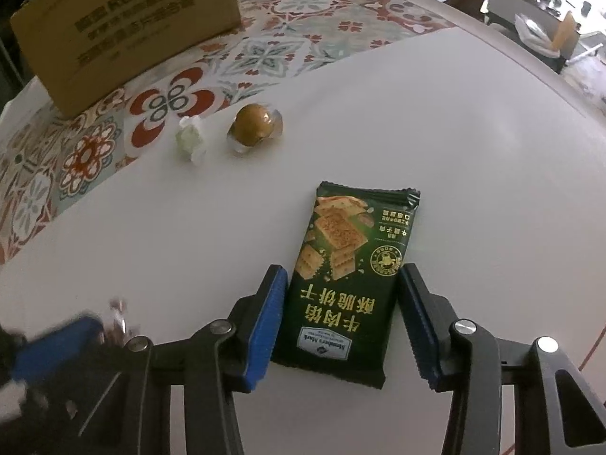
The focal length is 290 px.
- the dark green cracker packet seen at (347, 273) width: 0.042m.
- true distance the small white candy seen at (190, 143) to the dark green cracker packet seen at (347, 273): 0.124m.
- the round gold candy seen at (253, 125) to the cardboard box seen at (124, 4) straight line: 0.199m.
